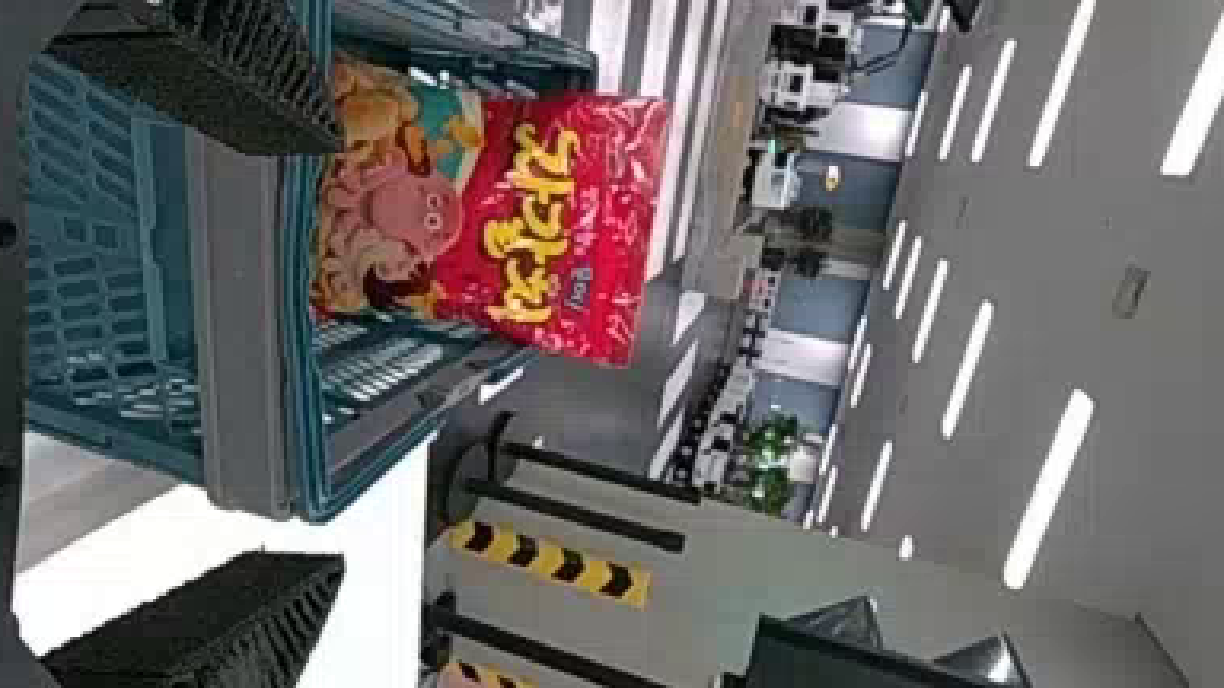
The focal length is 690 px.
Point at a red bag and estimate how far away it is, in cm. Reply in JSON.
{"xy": [492, 192], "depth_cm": 41.5}
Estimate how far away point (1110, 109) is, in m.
4.250
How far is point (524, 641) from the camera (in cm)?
180.1
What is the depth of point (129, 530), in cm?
33.4
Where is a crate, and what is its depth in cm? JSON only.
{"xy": [256, 415], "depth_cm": 24.5}
